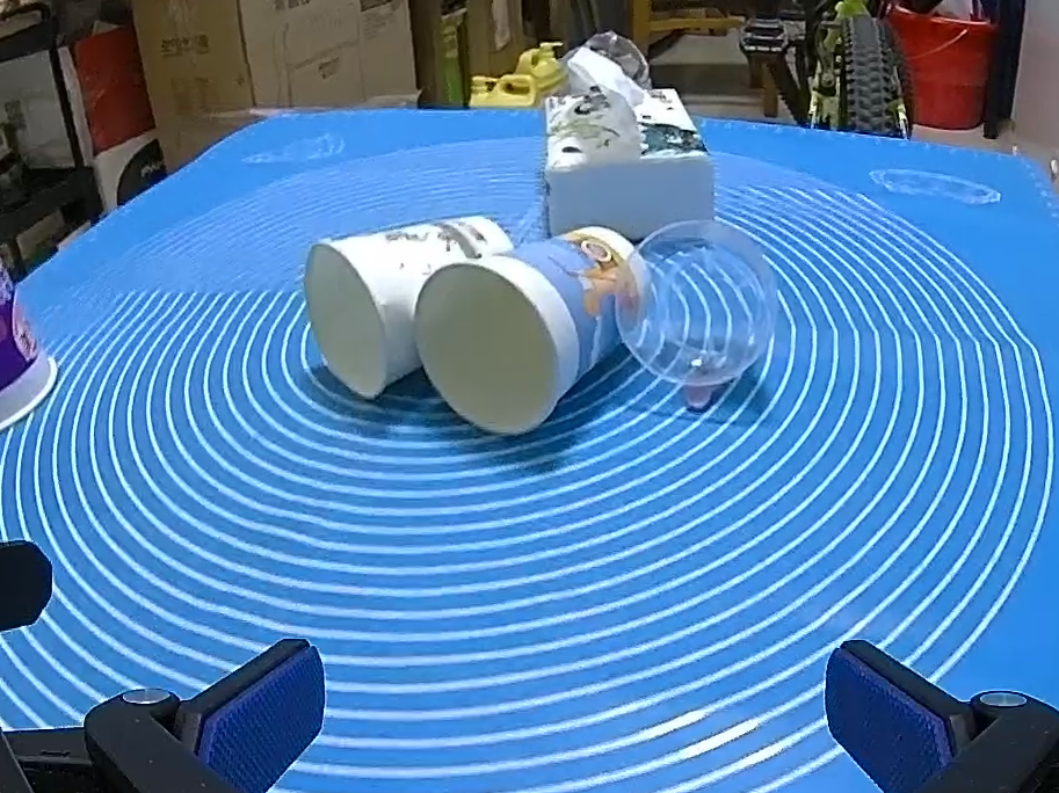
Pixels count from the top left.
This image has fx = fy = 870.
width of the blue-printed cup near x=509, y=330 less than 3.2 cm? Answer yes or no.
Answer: No.
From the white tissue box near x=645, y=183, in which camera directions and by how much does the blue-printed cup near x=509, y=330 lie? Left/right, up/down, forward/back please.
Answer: Left by 6.0 cm, then down by 10.0 cm, then back by 13.4 cm.
